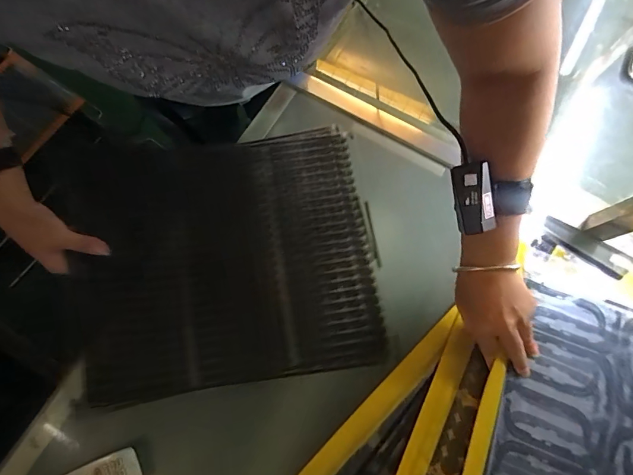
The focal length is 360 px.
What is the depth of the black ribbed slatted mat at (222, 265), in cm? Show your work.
Endpoints: (68, 282), (369, 238)
Real size ~ 42.2 cm
Size in the image = sqrt((369 - 68)**2 + (282 - 238)**2) = 304 px
Distance = focal length * real size / size in the image = 360 * 42.2 / 304 = 50.0 cm
